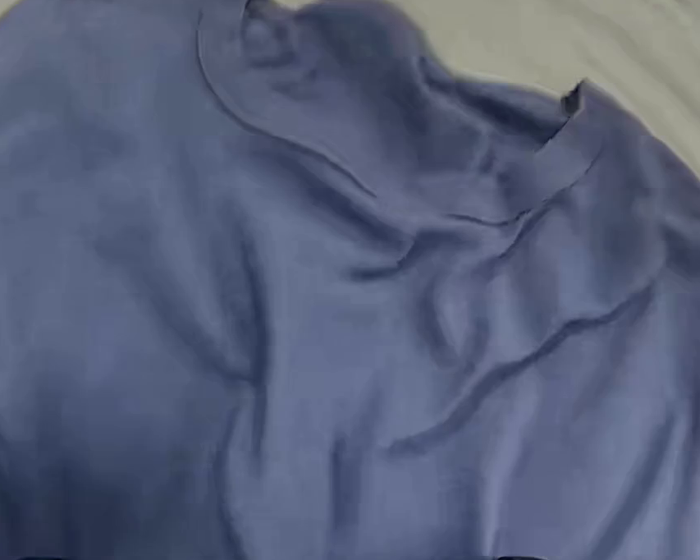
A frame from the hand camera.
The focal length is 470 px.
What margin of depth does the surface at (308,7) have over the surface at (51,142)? The surface at (308,7) is 6 cm farther back.
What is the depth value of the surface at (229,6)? Roughly 21 cm from the viewpoint.
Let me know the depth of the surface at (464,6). Approximately 24 cm.
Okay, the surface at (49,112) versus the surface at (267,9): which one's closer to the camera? I'd say the surface at (49,112).
